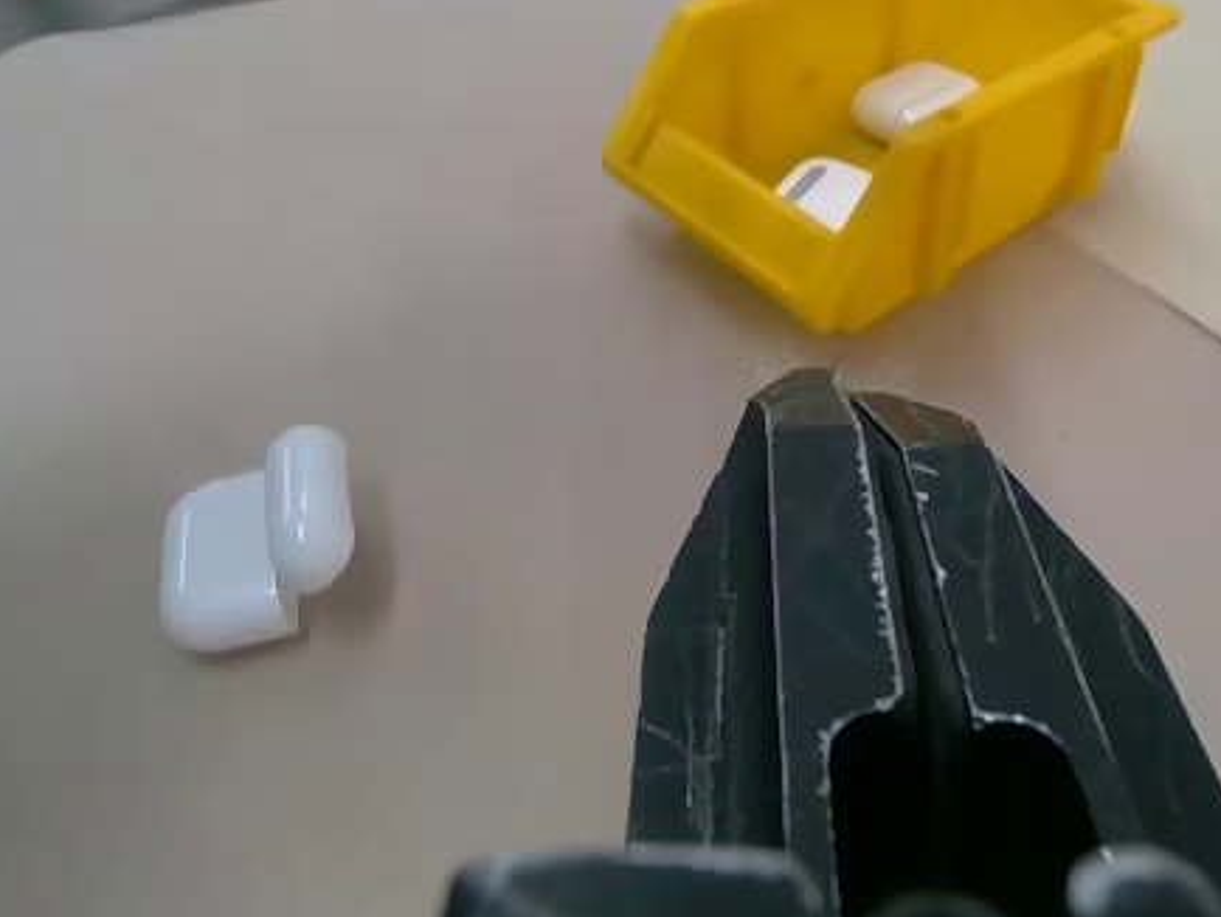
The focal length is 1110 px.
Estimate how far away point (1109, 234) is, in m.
0.384
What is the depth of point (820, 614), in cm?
6.3
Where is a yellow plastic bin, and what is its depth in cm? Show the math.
Position in the image: (761, 63)
Edge pixels: (692, 4), (1060, 204)
Size in pixels = √((1060 − 692)² + (204 − 4)²) = 419 px
Actual size ≈ 14.4 cm
Depth = focal length × actual size ÷ size in pixels = 1110 × 14.4 ÷ 419 = 38.1 cm
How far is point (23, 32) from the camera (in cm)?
23.0
